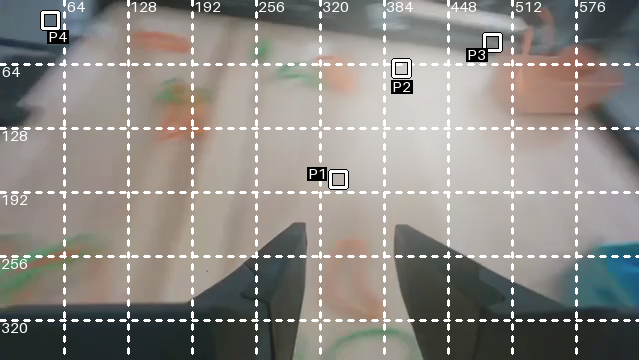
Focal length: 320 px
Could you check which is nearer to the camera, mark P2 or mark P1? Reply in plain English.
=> It looks like mark P1 is nearer.
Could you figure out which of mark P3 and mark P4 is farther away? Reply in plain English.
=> Farther: mark P3
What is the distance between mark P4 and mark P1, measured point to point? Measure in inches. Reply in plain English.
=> About 16.5 inches apart.
